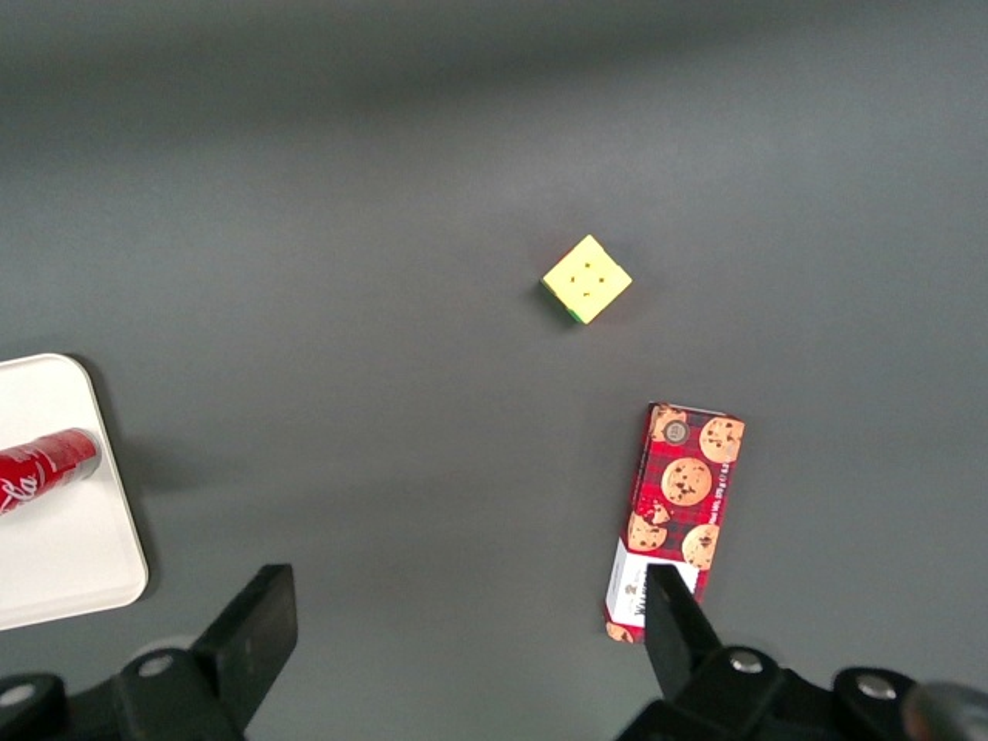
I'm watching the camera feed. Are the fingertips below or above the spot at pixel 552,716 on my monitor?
Above.

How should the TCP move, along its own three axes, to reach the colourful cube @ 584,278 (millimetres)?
right: 81 / up: 86 / forward: 384

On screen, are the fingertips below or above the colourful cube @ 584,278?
Below.

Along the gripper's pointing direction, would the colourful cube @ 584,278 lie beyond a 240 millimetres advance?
Yes.

